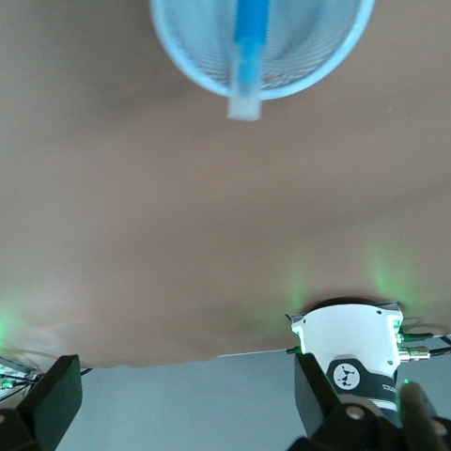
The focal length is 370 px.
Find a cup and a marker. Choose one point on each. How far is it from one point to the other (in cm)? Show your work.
Cup: at (191, 58), depth ≈ 17.7 cm
Marker: at (249, 51), depth ≈ 17.5 cm
Difference in the image plane ≈ 2.8 cm
Depth difference = 17.7 − 17.5 = 0.2 cm
Distance = √(difference in the image plane² + depth difference²) = √(2.8² + 0.2²) = 2.8 cm
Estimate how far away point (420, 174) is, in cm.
35.4
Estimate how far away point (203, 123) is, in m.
0.319
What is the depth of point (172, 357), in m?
0.930
